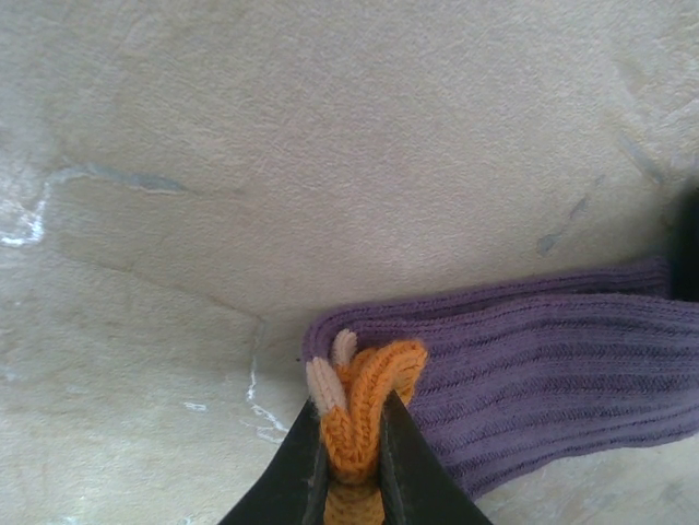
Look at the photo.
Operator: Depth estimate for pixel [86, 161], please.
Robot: 2.7in.
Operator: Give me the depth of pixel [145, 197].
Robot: 2.9in.
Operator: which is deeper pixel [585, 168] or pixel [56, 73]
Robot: Pixel [585, 168].
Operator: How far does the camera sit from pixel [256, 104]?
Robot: 2.9in.
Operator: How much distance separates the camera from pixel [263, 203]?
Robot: 3.2in.
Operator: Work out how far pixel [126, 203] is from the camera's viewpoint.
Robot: 2.9in.
